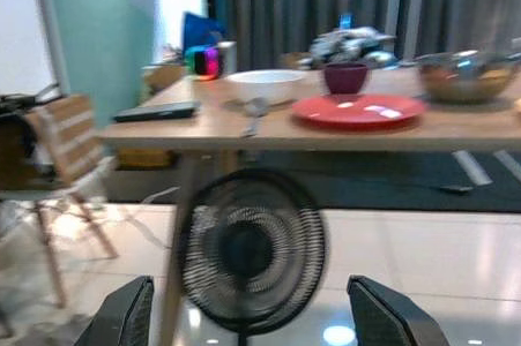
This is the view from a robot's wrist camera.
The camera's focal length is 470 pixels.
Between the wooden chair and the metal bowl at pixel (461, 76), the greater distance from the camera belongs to the wooden chair.
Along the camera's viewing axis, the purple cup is 83.2 cm out.
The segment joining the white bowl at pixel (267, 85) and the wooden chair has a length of 73.4 cm.
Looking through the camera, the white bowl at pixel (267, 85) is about 83.4 cm away.
